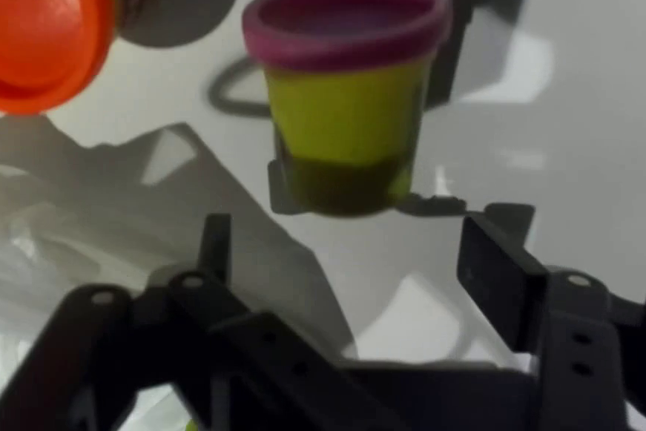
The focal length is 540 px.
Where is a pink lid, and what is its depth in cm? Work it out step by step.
Pixel: (345, 21)
Endpoints: (244, 29), (451, 15)
Span in pixels = sqrt((451 - 244)**2 + (29 - 15)**2) = 207 px
Physical span ~ 4.7 cm
Distance = focal length * physical span / span in pixels = 540 * 4.7 / 207 = 12.3 cm
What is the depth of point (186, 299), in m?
0.114
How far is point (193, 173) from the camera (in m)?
0.198
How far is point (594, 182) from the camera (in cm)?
17.3
